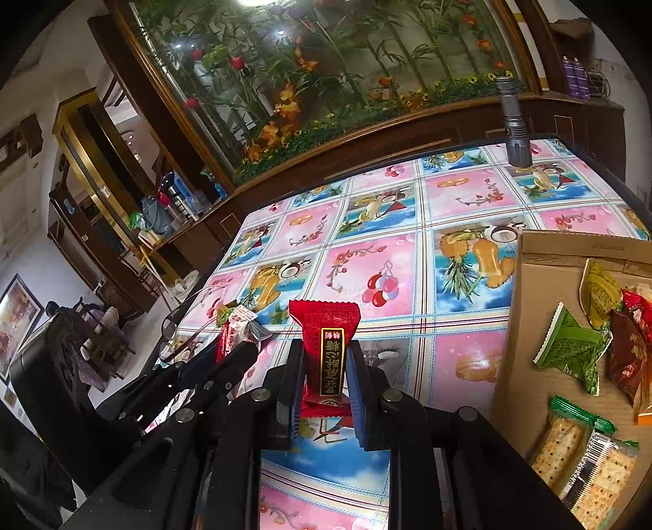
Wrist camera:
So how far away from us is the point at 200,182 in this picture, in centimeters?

Approx. 137.3 centimeters

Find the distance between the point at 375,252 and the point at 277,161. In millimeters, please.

Approx. 1139 millimeters

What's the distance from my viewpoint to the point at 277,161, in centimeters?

Approx. 121.8 centimeters

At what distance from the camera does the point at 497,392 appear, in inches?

Approx. 4.5 inches

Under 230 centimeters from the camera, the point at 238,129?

Yes

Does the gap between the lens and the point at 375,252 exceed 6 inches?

Yes

